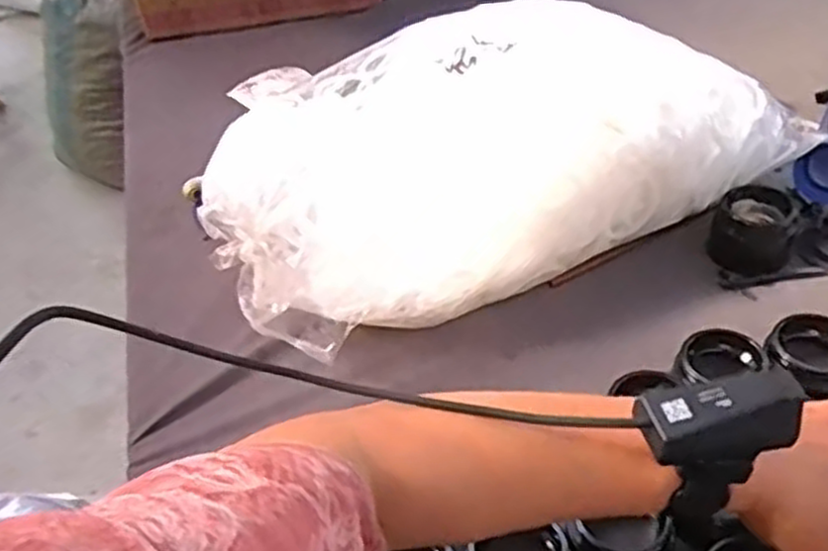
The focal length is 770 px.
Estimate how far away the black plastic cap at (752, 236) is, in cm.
67.0
